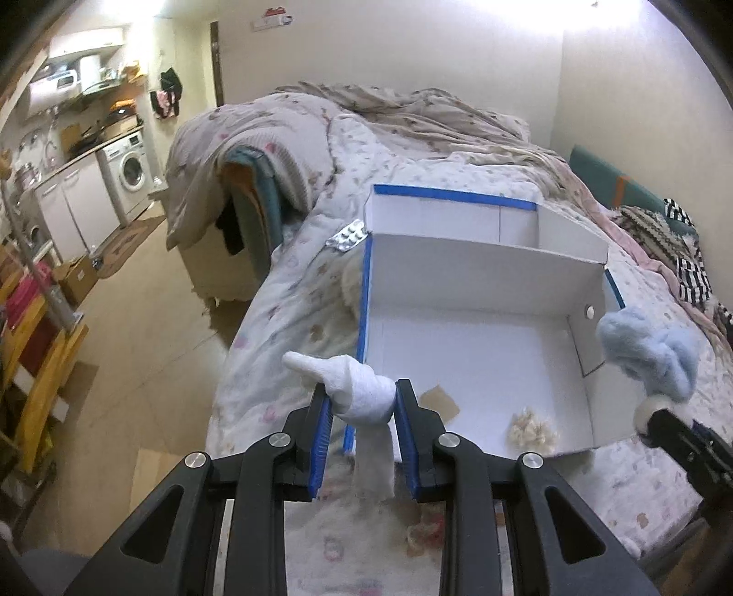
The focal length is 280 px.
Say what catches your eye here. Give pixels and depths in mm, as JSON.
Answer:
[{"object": "open white box", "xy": [477, 284], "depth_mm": 339}, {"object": "white sock", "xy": [355, 390], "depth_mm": 102}, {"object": "small cream tuft", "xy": [534, 433], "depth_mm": 250}]

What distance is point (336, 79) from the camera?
1.135 metres

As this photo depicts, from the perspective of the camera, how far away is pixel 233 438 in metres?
0.279

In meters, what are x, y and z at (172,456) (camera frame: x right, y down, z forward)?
(-0.486, 0.368, 0.530)

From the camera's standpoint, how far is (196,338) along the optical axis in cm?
97.6

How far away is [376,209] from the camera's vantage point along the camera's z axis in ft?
1.624

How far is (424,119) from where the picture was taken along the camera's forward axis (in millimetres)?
1151

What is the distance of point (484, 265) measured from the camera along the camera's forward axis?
0.313 meters

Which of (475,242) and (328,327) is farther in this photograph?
(328,327)

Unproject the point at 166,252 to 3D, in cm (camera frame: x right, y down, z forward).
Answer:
(-122.9, -37.3, 142.6)

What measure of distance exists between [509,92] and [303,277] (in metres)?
1.710

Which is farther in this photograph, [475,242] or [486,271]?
[486,271]

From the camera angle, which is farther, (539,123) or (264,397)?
(539,123)

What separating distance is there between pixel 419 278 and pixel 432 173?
25.24 inches

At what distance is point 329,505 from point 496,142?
4.846 feet

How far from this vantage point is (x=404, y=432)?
8.6 centimetres

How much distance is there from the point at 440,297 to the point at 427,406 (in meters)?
0.148

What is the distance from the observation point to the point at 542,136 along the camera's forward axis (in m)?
1.295
